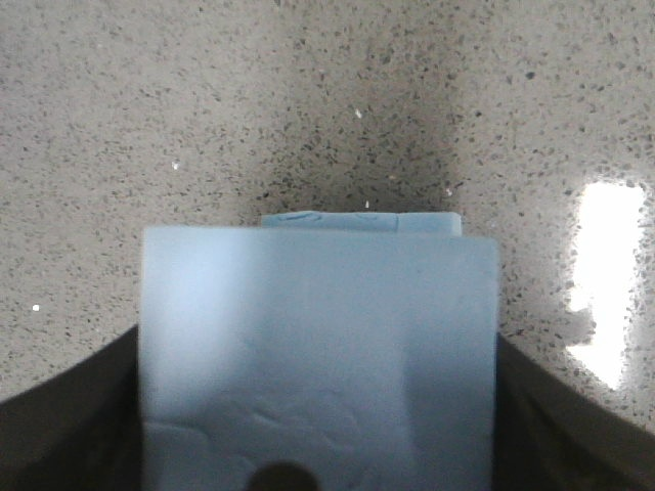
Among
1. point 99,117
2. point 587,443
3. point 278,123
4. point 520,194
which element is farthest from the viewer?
point 99,117

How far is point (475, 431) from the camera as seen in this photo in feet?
0.278

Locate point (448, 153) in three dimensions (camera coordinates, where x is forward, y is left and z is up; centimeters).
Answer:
(20.1, -4.8, 2.8)

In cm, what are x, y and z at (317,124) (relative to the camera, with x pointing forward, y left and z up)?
(21.9, 0.5, 4.3)

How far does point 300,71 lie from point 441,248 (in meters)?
0.159

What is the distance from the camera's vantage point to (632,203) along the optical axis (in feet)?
0.594

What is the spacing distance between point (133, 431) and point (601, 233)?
168 mm

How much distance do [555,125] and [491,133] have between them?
0.023 metres

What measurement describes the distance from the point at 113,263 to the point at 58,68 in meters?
0.108

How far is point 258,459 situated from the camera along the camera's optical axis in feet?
0.273

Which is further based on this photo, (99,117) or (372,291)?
(99,117)

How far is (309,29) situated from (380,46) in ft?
0.111

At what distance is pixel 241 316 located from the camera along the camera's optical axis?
84 mm

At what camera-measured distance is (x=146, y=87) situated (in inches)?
9.75

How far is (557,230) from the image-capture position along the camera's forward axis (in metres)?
0.188

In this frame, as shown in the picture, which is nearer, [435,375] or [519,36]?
[435,375]

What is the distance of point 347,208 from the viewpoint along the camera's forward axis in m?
0.214

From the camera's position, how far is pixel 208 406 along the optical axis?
0.276ft

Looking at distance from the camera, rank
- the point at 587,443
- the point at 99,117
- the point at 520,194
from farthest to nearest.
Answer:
the point at 99,117 > the point at 520,194 > the point at 587,443

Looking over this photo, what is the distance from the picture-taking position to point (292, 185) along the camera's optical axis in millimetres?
222

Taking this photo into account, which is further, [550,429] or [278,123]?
[278,123]

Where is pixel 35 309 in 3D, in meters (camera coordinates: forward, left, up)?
(0.263, 0.152, -0.045)
